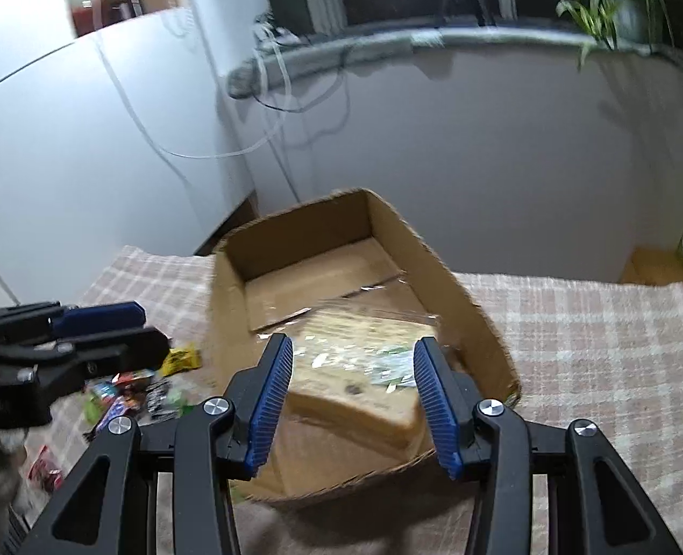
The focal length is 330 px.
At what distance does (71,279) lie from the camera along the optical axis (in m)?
0.416

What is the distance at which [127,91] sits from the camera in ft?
1.465

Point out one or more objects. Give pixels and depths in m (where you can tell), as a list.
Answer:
- pink checked tablecloth (590, 350): 0.207 m
- yellow packet (182, 358): 0.289 m
- clear-wrapped yellowish loaf-like pack (364, 393)
- potted plant (617, 1)
- open cardboard box (305, 237): 0.351 m

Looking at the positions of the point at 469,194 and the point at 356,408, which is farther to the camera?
the point at 469,194

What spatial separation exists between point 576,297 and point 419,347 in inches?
8.88

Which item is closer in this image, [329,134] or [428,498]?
[428,498]

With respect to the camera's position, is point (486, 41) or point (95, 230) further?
point (95, 230)

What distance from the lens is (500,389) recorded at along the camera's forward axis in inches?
6.95

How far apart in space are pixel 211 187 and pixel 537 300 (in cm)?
69.1

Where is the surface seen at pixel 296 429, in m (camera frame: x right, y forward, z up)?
(-0.033, 0.223, -0.111)

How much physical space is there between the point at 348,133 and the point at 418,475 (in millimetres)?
630

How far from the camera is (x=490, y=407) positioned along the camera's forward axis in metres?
0.076

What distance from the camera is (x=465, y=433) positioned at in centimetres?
7.1

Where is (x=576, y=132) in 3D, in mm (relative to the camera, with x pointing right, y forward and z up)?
(433, 453, 261)

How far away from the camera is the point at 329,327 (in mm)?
237

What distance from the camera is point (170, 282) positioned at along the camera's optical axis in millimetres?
399

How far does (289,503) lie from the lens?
0.150 metres
